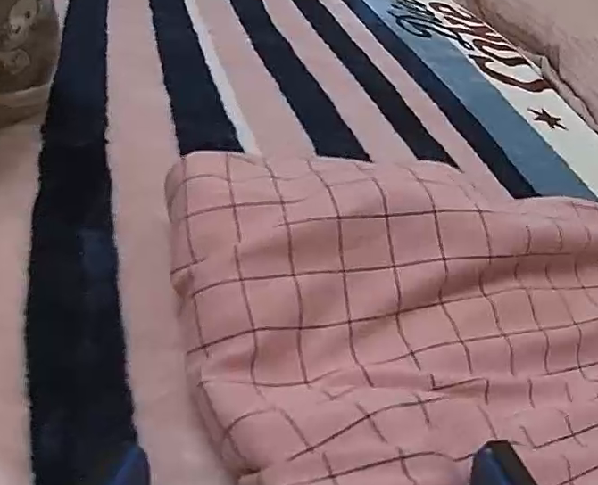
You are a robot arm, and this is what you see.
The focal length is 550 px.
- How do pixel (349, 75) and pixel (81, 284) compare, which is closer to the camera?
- The nearer to the camera, of pixel (349, 75) and pixel (81, 284), is pixel (81, 284).
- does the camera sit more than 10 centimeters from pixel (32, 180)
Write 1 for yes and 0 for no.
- 1
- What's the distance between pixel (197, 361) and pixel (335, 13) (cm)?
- The real-world distance between pixel (197, 361) and pixel (335, 13) is approximately 43.3 centimeters.
